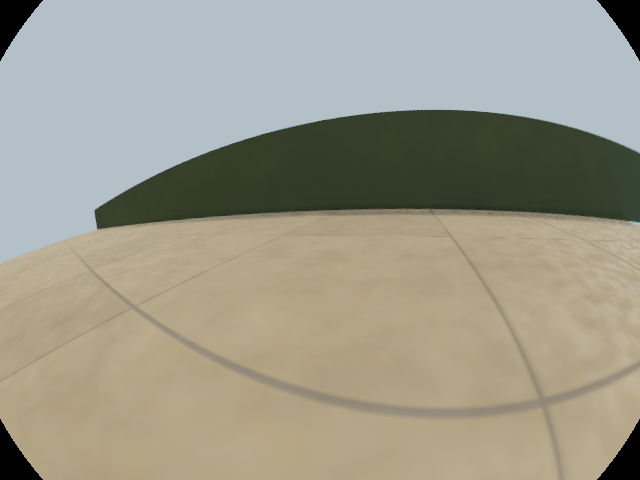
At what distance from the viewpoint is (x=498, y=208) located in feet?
3.855

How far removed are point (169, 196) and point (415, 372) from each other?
124.13 inches

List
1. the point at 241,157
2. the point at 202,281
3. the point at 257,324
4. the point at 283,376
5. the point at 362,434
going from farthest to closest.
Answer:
the point at 241,157
the point at 202,281
the point at 257,324
the point at 283,376
the point at 362,434

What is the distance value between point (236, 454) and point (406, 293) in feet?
1.096

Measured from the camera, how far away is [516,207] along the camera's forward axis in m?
1.111

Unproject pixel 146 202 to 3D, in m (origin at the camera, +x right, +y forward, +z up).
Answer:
(-2.783, 2.747, 0.602)

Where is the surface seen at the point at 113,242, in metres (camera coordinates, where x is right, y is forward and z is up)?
(-1.726, 1.274, -0.021)

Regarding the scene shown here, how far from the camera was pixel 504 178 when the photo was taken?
1.106 m

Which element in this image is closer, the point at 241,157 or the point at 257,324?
the point at 257,324

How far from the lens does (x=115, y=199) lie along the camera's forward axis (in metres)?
3.436

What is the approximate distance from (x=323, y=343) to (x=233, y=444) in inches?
6.34

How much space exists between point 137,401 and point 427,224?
1.041 metres

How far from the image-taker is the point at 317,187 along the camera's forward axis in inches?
64.96

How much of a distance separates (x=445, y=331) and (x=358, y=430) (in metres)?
0.172

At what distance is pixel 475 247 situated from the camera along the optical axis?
532mm

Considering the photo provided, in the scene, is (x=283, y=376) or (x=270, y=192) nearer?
(x=283, y=376)

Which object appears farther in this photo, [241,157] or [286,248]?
[241,157]

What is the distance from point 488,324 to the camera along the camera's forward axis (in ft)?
0.738

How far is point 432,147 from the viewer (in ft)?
4.147

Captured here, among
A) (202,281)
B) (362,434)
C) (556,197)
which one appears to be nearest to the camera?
(362,434)

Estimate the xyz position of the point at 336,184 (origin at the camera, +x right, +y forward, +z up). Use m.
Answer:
(0.121, 1.589, 0.409)

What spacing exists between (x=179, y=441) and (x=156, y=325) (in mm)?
236

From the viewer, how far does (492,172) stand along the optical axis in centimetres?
113.5
